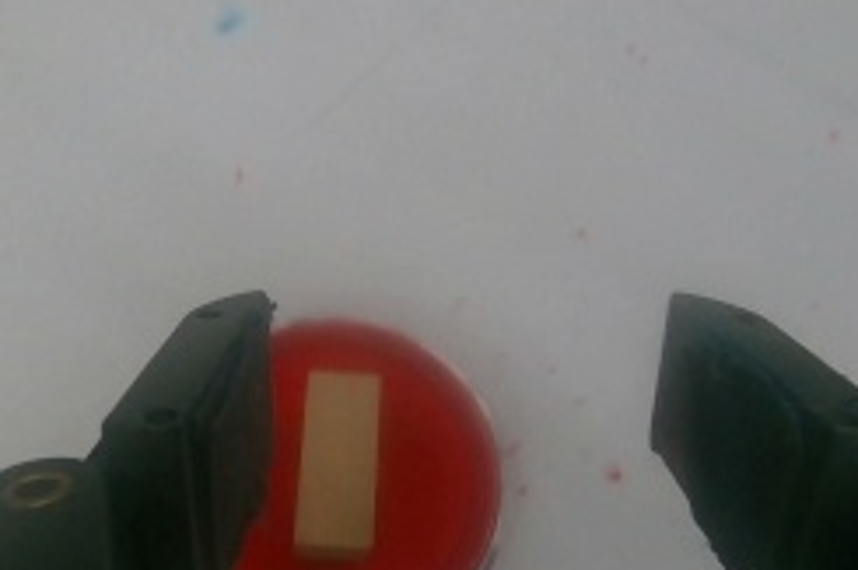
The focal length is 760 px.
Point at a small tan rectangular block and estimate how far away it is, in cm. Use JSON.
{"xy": [330, 515], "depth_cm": 14.5}
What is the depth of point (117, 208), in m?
0.209
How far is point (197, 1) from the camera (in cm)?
24.5
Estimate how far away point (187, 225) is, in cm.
21.0
